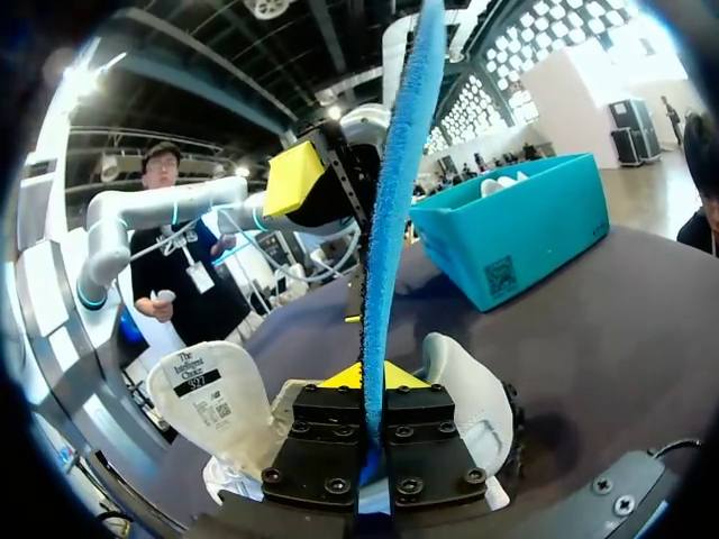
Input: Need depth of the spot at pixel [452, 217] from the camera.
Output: approx. 10.0 inches
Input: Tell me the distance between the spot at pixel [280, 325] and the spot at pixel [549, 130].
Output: approx. 258.2 inches
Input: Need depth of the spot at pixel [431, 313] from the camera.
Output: approx. 14.0 inches
